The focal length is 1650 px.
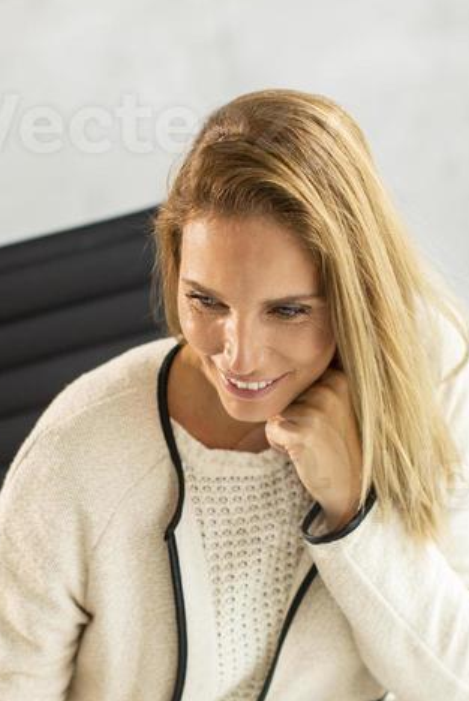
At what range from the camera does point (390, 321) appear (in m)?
1.50

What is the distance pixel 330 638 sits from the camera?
63.2 inches

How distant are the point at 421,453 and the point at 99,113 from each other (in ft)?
5.99

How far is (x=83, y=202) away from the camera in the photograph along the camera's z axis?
10.7 feet

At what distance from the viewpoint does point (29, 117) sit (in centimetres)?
318

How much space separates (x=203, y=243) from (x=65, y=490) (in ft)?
0.87

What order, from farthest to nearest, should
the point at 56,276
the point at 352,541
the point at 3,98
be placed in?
the point at 3,98, the point at 56,276, the point at 352,541

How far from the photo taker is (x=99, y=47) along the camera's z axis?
3199 mm

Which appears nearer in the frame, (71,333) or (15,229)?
(71,333)

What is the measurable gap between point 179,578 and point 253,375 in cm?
22

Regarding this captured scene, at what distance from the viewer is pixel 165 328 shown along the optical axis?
2.03 m

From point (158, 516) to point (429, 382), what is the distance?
0.29m

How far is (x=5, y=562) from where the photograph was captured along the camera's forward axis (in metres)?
1.52

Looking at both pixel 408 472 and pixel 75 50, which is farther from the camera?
pixel 75 50

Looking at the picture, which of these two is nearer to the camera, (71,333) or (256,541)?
(256,541)

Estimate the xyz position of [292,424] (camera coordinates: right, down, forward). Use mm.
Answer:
(53, 68, 1511)

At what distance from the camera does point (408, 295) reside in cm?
155

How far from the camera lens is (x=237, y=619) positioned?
62.3 inches

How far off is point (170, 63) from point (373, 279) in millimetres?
1859

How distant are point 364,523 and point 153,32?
1904 mm

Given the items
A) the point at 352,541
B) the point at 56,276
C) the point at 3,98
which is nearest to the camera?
the point at 352,541

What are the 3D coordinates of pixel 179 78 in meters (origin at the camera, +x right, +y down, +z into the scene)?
(-0.11, -0.53, 3.27)

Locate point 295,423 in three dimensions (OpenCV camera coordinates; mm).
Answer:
(56, 66, 1513)
